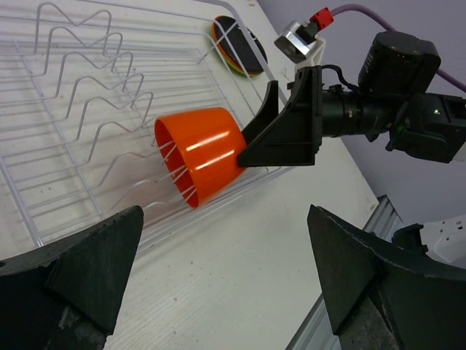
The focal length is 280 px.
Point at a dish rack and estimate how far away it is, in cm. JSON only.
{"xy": [84, 151], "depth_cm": 35.4}
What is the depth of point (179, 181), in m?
0.359
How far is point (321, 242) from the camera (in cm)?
12.4
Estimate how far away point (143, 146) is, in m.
0.409
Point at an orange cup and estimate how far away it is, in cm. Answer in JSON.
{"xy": [207, 138], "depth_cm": 30.1}
